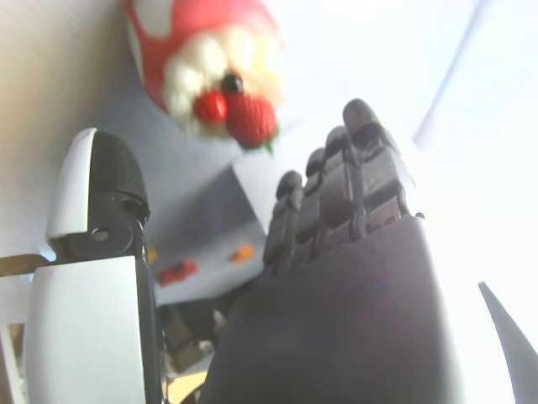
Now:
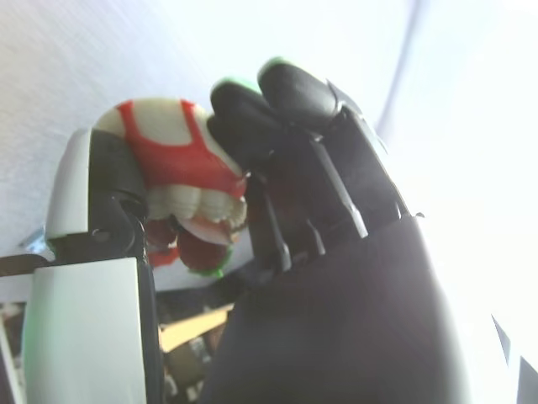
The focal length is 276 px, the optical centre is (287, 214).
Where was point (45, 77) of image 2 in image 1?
[25, 84]
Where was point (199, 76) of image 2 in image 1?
hidden
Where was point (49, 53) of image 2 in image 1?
[27, 52]
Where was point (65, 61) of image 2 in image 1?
[50, 64]
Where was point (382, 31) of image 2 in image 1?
[443, 29]
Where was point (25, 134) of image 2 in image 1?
[6, 155]
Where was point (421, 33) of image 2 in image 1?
[486, 32]
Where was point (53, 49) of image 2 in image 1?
[33, 47]
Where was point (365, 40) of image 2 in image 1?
[422, 39]
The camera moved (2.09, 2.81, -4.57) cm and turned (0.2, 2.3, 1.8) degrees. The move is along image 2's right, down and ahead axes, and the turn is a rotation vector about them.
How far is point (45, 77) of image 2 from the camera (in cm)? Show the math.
Match in image 1: (25, 84)
Lens distortion: too large to triangulate
Estimated depth ≈ 16.1 cm
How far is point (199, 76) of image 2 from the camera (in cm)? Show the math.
Match in image 1: hidden, so can't triangulate
Estimated depth ≈ 21.7 cm
